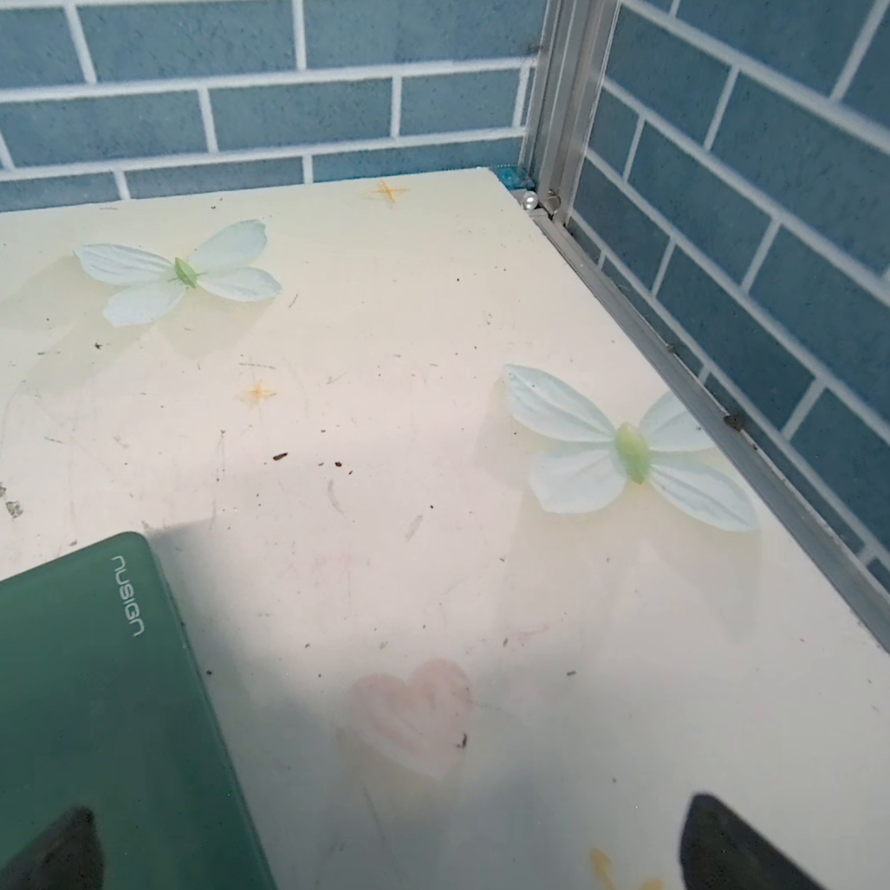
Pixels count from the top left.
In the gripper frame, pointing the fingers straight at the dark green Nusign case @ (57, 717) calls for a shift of 8.5 cm left and 3.0 cm down.
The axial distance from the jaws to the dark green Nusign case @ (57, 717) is 4.6 cm.
